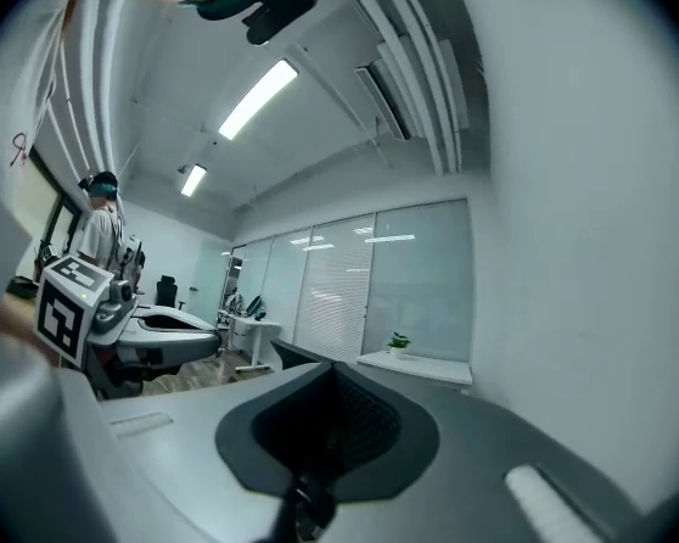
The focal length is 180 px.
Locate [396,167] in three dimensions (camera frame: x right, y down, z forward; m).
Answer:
(0.794, -1.464, 2.351)

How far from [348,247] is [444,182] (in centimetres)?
147.6

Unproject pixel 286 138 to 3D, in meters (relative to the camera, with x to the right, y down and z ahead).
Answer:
(-0.822, -2.096, 2.485)

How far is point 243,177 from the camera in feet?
11.21

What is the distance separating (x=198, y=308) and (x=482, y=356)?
18.349 feet

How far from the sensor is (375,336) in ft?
6.55

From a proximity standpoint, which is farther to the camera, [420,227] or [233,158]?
[233,158]

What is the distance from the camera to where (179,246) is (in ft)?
12.11

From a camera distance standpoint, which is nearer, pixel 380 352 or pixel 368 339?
pixel 380 352

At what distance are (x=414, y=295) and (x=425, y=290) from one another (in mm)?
126

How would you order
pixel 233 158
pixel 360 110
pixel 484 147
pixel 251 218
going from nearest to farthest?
pixel 484 147, pixel 360 110, pixel 233 158, pixel 251 218

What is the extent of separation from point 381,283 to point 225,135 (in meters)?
2.65

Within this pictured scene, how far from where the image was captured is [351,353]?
6.898 feet

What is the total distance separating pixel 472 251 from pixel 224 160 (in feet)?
13.91

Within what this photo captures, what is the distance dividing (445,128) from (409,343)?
207.2 centimetres

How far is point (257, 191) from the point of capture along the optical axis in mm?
3907

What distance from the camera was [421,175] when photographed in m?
2.10

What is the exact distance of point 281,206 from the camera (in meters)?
3.79

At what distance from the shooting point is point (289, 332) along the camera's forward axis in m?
2.78

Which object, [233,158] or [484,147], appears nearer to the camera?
[484,147]

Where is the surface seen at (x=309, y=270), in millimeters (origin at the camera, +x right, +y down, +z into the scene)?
(-464, -11, 2844)

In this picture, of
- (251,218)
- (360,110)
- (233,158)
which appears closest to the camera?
(360,110)

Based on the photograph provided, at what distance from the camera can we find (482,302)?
4.711ft
